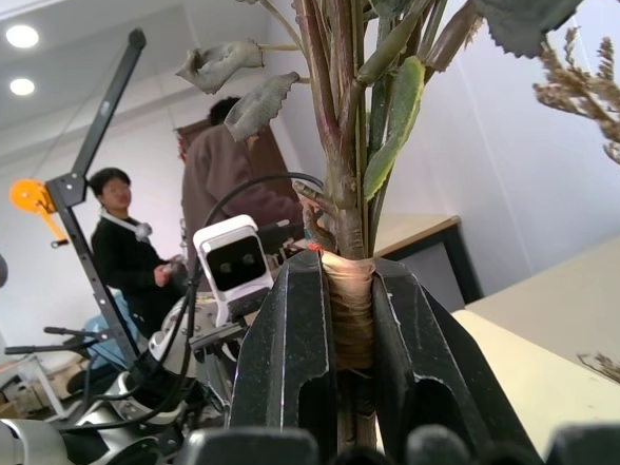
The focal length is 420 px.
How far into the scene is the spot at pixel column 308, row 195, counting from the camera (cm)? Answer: Around 8.9 centimeters
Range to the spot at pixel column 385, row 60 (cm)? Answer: Around 7.8 centimeters
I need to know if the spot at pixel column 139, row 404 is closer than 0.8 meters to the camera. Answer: Yep
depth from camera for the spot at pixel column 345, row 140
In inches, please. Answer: Around 3.2 inches
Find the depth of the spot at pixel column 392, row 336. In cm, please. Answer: Around 6.9 centimeters
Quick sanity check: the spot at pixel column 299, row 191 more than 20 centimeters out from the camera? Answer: Nope
